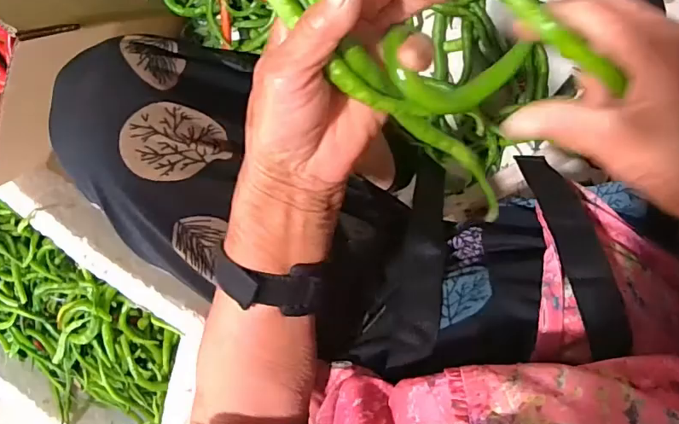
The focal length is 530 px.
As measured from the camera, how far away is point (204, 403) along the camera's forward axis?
333 millimetres

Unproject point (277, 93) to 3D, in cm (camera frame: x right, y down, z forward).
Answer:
(-3.0, -5.6, 24.4)

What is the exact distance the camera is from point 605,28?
19.3 cm

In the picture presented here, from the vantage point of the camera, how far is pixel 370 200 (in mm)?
415

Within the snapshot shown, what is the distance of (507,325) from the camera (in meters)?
0.335

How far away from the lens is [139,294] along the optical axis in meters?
0.588

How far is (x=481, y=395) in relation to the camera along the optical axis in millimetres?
240

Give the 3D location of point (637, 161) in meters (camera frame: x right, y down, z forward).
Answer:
(0.123, -0.020, 0.193)

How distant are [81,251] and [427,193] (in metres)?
0.424

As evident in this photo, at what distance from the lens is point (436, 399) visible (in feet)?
0.836

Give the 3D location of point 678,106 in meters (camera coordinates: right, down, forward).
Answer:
(0.136, -0.042, 0.177)

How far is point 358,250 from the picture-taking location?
0.350m

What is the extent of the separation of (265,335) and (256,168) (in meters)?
0.107

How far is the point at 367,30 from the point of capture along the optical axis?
10.57 inches

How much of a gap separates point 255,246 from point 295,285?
3.3 cm
